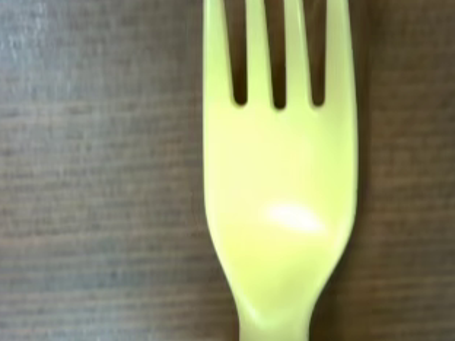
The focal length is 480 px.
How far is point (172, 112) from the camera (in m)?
0.08
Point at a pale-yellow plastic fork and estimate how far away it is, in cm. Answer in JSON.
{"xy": [280, 152], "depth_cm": 7.7}
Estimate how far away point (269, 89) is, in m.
0.08
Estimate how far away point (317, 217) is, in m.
0.08
